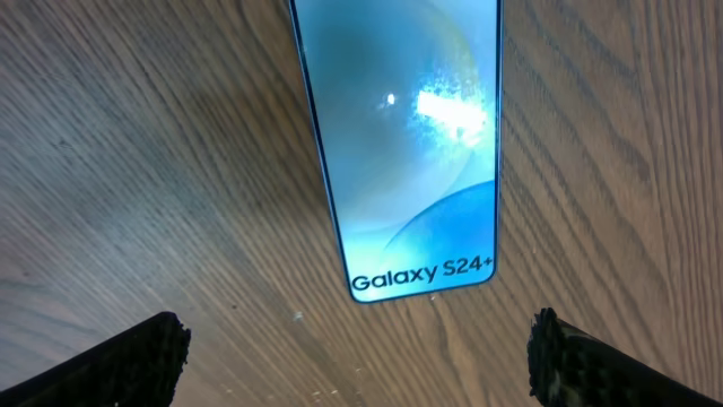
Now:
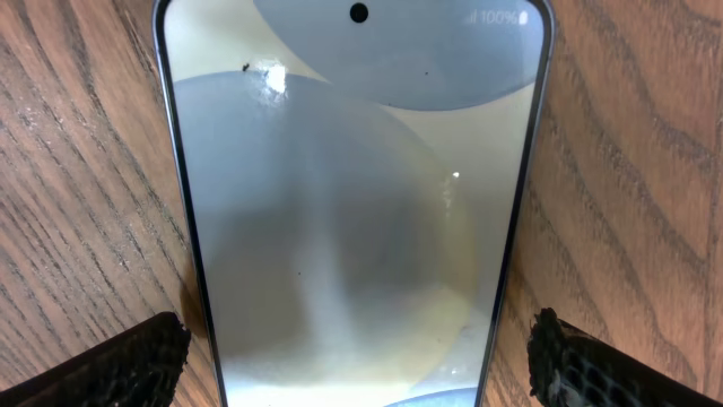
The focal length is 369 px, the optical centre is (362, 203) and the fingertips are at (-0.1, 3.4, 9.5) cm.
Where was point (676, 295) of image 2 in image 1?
[620, 100]
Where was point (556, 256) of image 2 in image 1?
[532, 81]
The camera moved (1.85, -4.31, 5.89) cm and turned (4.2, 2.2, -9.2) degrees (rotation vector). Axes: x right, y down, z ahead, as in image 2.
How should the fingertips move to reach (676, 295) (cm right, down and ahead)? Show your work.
In image 1: (620, 100)
Lens distortion: small
Corrected for the turn = (620, 100) rotated by (-4.2, -2.2, 9.2) degrees = (607, 170)
Disparity in y = 170 - 295 = -125 px
Pixels from centre = 170 - 203 = -33 px
Depth = (focal length × move down - pixels from centre × move ahead) / disparity = (369 × (-4.31) - (-33) × 5.89) / (-125) = (-1590.39 - (-194.37)) / (-125) = -1396.02 / (-125) = 11.2 cm
Right of the camera ≈ 9.7 cm
Down from the camera ≈ 2.8 cm
Offset = (right, down, depth) - fingertips = (9.7, 2.8, 11.2) - (-0.1, 3.4, 9.5) = (9.8, -0.6, 1.7) cm
If I closed now, would that point be between the fingertips? no
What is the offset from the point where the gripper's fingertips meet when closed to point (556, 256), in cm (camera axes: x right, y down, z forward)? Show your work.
In image 1: (532, 81)
Lens distortion: small
Corrected for the turn = (532, 81) rotated by (-4.2, -2.2, 9.2) degrees = (527, 138)
Disparity in y = 138 - 256 = -118 px
Pixels from centre = 138 - 203 = -65 px
Depth = (focal length × move down - pixels from centre × move ahead) / disparity = (369 × (-4.31) - (-65) × 5.89) / (-118) = (-1590.39 - (-382.85)) / (-118) = -1207.54 / (-118) = 10.2 cm
Right of the camera = (x - centre x) × depth / focal length = (556 - 362) × 10.2 / 369 = 5.4 cm
Down from the camera = (y - centre y) × depth / focal length = (256 - 203) × 10.2 / 369 = 1.5 cm
Offset = (right, down, depth) - fingertips = (5.4, 1.5, 10.2) - (-0.1, 3.4, 9.5) = (5.5, -1.9, 0.7) cm
If I closed now, would that point be between the fingertips? no
